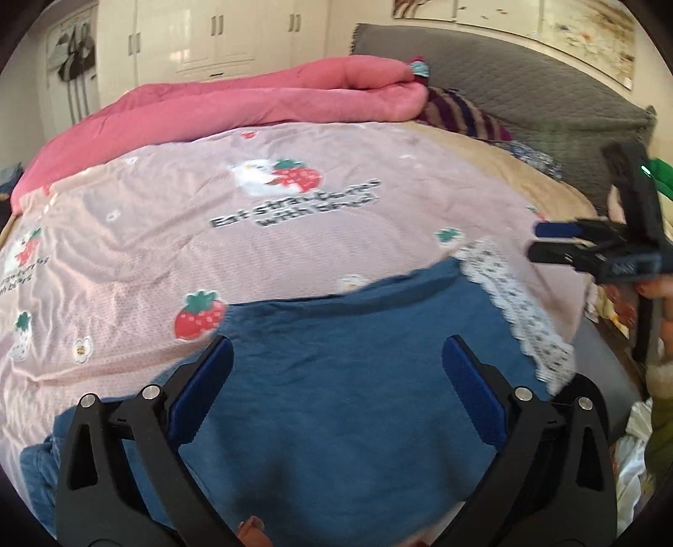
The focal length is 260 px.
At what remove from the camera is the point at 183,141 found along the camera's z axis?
50.2 centimetres

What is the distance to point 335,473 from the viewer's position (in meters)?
0.127

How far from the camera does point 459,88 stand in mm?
1075

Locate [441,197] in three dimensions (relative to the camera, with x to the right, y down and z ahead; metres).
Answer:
(0.175, -0.119, 0.392)

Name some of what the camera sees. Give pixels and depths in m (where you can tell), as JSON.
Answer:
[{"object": "pink strawberry bedsheet", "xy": [253, 236], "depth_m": 0.293}, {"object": "printed strawberry", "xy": [199, 314], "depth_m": 0.216}, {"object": "grey headboard", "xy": [526, 97], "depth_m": 0.782}, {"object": "white lace hem", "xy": [515, 312]}, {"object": "pants", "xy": [349, 379], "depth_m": 0.175}]

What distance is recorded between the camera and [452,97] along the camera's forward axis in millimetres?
901

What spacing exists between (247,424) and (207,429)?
29mm

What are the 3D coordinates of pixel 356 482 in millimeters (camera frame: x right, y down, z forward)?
(14, 135, 123)

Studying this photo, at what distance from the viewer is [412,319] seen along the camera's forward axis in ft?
0.700

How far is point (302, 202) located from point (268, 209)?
0.155 ft

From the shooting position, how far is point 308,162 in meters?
0.438

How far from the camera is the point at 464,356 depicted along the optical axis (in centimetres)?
9.0

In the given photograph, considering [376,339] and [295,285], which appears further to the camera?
[295,285]

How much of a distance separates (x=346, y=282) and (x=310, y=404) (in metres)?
0.128

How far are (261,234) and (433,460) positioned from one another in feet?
0.926

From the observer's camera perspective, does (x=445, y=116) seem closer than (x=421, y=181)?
No

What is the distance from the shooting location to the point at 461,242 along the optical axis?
11.99 inches

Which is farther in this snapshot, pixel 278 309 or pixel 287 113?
pixel 287 113
